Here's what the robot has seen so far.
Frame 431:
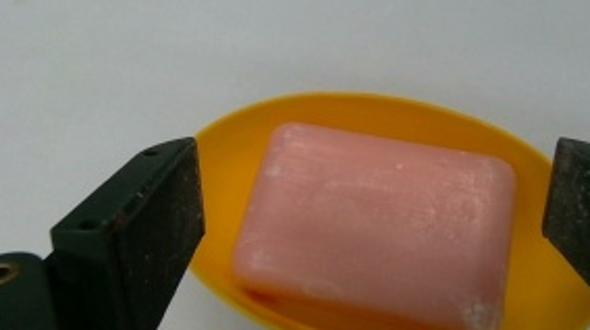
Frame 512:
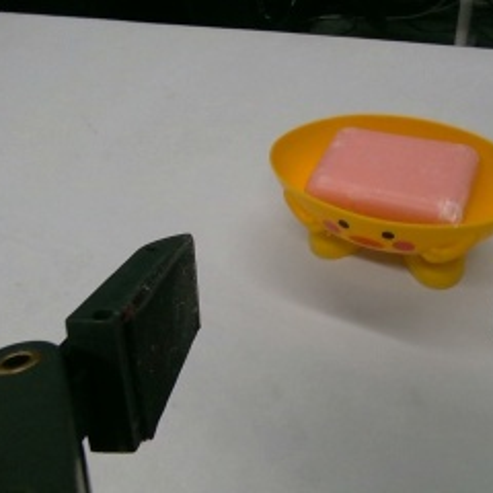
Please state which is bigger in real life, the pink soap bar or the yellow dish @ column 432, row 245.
yellow dish
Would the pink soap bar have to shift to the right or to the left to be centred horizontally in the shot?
left
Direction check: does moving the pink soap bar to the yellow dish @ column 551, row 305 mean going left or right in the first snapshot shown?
right
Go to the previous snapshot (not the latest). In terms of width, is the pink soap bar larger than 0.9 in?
Yes.
